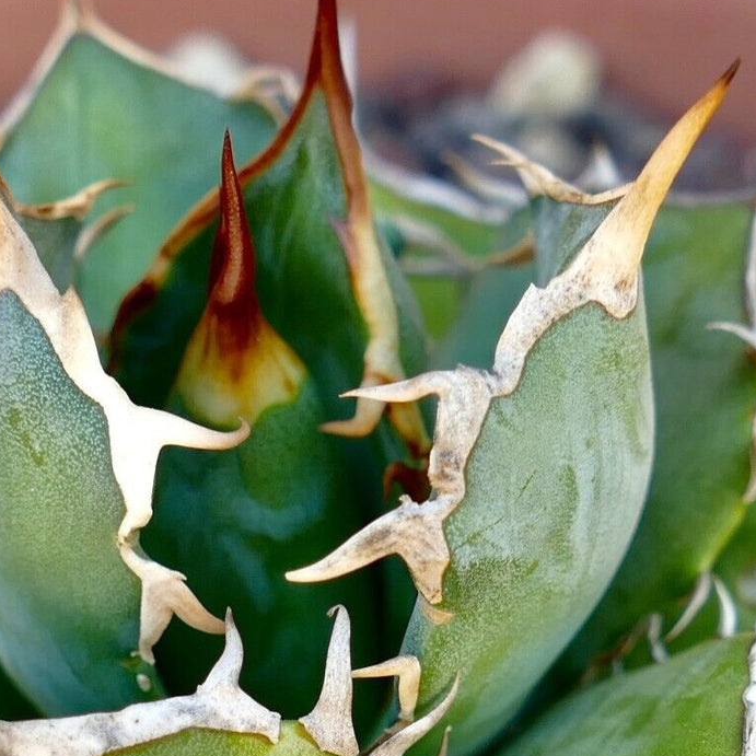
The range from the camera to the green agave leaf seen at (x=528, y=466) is 5 in.
